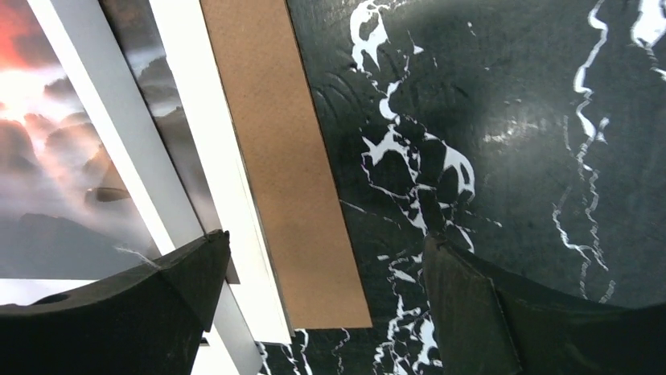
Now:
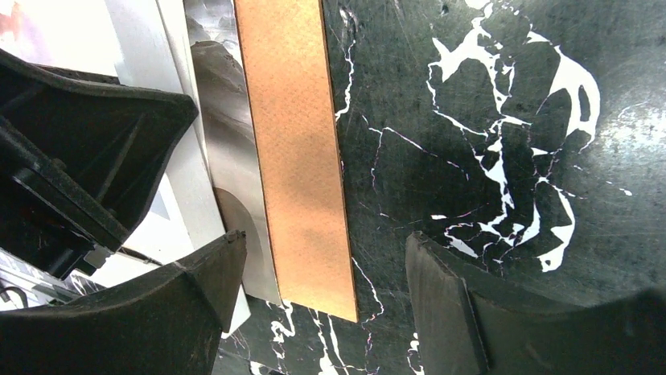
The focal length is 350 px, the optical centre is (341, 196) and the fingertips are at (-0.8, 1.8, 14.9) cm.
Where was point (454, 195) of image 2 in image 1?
[392, 240]
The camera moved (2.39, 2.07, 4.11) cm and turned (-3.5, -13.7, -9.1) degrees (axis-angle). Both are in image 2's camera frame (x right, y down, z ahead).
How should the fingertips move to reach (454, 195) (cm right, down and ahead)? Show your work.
Same point in image 1: (392, 240)
Lens distortion: small
Without the rotation = (392, 240) rotated by (3.5, 13.7, 9.1) degrees = (475, 235)
Shift in y = 235 - 195 = 40 px
Pixels from centre = 235 - 196 = 39 px
Depth = (focal length * move down - pixels from centre * move ahead) / shift = (350 * 2.07 - 39 * 4.11) / 40 = (724.5 - 160.29) / 40 = 564.21 / 40 = 14.1 cm
Right of the camera = (x - centre x) * depth / focal length = (454 - 341) * 14.1 / 350 = 4.6 cm
Down from the camera = (y - centre y) * depth / focal length = (195 - 196) * 14.1 / 350 = 0.0 cm
From the fingertips = (right, down, depth) - fingertips = (4.6, 0.0, 14.1) - (-0.8, 1.8, 14.9) = (5.4, -1.8, -0.8) cm
Between the fingers? no
